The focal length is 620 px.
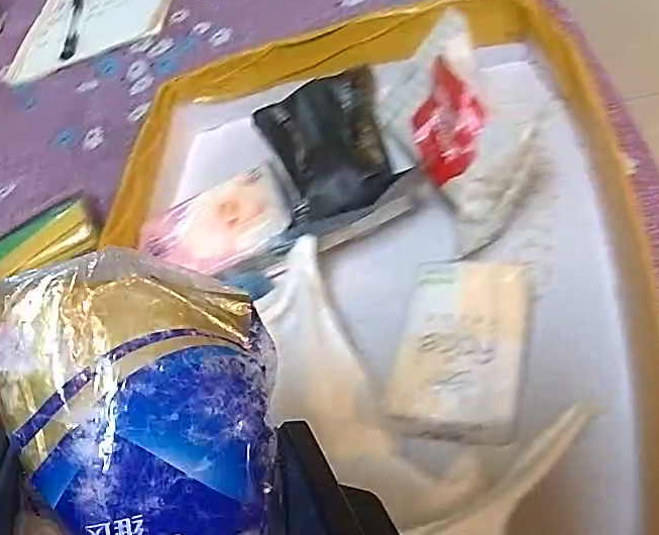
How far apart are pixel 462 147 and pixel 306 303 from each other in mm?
87

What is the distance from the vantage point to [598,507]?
7.35 inches

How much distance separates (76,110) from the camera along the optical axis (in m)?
0.449

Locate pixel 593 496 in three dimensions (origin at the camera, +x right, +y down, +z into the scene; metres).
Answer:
(0.095, 0.074, 0.189)

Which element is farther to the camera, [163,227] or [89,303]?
[163,227]

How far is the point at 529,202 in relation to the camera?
0.268 metres

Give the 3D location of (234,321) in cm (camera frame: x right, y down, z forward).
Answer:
(-1.7, 1.0, 11.2)

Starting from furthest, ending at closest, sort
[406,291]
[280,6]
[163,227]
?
[280,6] > [163,227] > [406,291]

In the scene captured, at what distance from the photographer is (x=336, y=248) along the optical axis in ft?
0.947

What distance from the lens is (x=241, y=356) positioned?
10.9 cm

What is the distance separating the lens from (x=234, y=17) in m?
0.464

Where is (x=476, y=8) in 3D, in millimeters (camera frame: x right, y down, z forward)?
(86, -134, 307)

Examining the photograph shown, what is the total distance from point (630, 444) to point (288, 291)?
14.4 cm

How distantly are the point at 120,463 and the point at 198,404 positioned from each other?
0.63 inches

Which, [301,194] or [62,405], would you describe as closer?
[62,405]

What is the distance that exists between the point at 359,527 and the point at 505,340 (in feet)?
0.451

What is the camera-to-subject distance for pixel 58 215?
1.134 ft

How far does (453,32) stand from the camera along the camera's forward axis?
0.288 meters

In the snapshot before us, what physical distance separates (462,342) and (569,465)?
0.060m

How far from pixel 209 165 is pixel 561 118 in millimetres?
201

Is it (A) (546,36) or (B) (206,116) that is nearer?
(A) (546,36)

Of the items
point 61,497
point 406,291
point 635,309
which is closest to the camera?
point 61,497

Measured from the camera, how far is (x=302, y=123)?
0.297 metres
